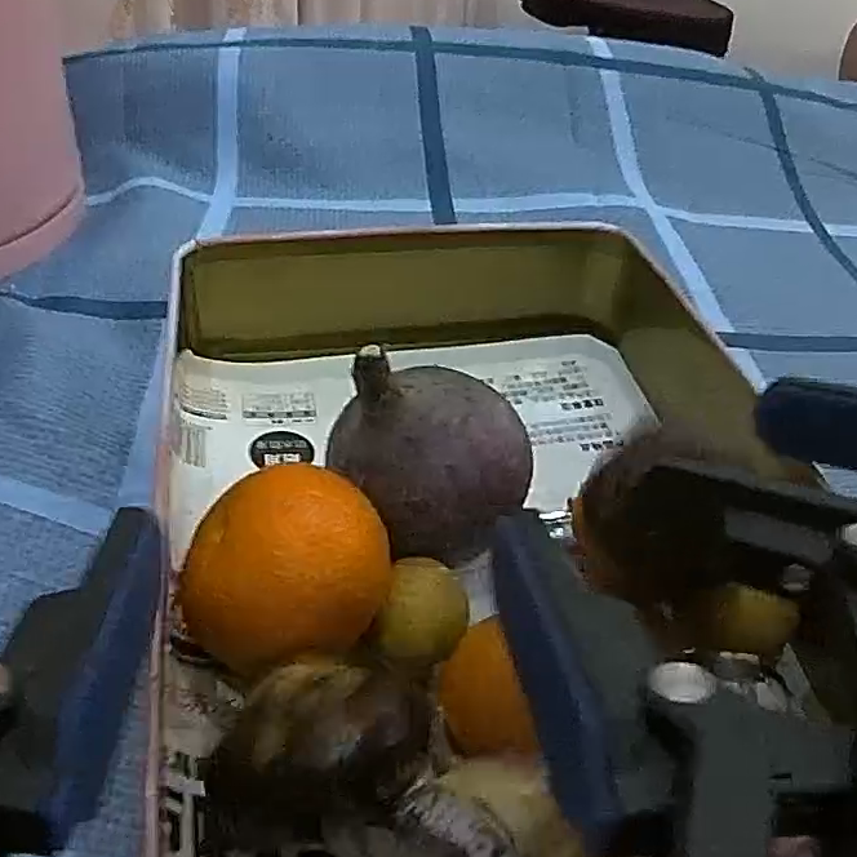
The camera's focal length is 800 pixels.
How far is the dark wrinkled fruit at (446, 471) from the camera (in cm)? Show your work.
Actual span ≈ 4.8 cm
Endpoints: (330, 432), (526, 498)
Span in the image = √((526 - 330)² + (498 - 432)²) = 207 px
Distance from the camera = focal length · actual span / span in the image = 800 · 4.8 / 207 = 18.6 cm
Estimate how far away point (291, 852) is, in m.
0.13
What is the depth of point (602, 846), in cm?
6.4
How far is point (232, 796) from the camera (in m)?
0.12
